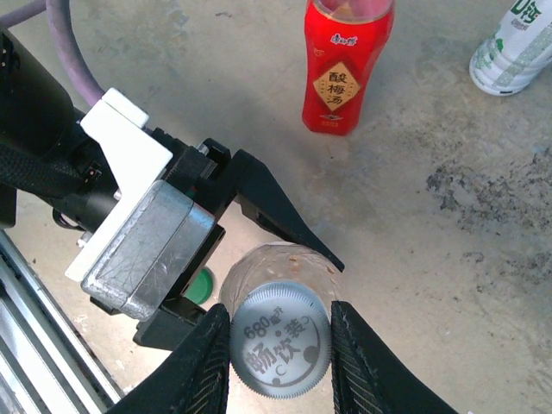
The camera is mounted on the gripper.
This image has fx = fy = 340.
(1) how about point (349, 297), is it farther than 250 mm from the camera
a) No b) Yes
Solution: b
(2) Is point (326, 379) in excess of 750 mm from the lens?
a) Yes b) No
Solution: b
(3) please estimate depth for point (103, 108)
a) 826 mm b) 212 mm c) 107 mm d) 418 mm
Solution: c
(4) Looking at this photo, what's the depth of point (59, 313)?
a) 203 mm b) 365 mm
Solution: b
(5) What distance is point (262, 29) from the camera at?
a) 41 mm b) 90 mm c) 421 mm d) 194 mm
Solution: c
(6) Which lies at the greater depth: point (203, 41) or point (264, 236)?
a) point (203, 41) b) point (264, 236)
Solution: a
